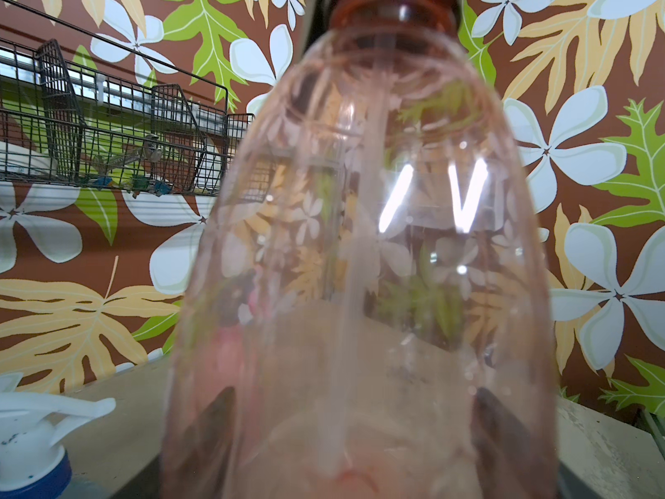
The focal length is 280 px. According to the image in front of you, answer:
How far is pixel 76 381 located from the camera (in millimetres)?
456

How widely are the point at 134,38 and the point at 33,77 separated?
141mm

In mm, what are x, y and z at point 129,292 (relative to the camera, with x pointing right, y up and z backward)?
(-330, -66, -488)

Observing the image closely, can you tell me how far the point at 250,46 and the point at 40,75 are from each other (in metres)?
0.329

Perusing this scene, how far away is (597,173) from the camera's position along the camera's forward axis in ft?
1.514

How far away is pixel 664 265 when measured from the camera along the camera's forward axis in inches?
16.51

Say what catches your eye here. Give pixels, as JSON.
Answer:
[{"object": "orange bottle", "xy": [360, 258]}]

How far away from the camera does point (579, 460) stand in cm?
36.0

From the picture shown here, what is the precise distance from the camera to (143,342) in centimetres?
51.9

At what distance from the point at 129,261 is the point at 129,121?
0.201 meters

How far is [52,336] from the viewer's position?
1.397ft

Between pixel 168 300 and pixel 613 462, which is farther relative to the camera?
pixel 168 300

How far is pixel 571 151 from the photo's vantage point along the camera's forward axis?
1.581 feet

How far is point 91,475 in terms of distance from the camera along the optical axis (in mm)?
313

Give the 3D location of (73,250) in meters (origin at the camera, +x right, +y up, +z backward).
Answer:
(-0.361, -0.001, -0.424)

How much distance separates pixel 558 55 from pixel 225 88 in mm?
612

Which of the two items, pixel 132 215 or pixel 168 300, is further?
pixel 168 300

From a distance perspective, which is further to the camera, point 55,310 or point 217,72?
point 217,72
